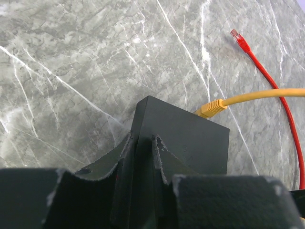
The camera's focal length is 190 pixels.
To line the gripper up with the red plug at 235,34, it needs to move 12.2 cm right.
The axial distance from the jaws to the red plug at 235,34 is 17.4 cm.
